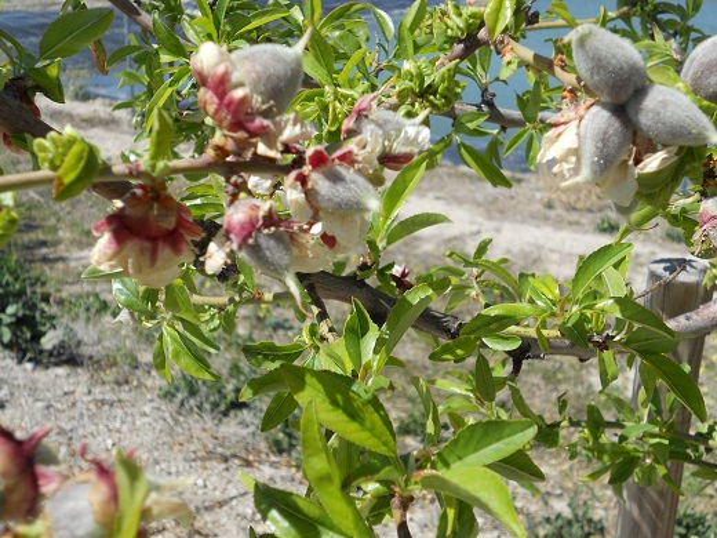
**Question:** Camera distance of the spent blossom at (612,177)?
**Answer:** Roughly 11.0 in.

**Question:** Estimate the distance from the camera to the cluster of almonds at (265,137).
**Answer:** Roughly 10.5 in.

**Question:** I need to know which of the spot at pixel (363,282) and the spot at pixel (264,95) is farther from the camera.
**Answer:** The spot at pixel (363,282).

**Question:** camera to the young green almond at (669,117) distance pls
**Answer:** Roughly 10.4 in.

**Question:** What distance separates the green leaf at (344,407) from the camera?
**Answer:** Roughly 11.8 in.

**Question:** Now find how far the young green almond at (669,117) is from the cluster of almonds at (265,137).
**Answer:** Roughly 3.4 in.

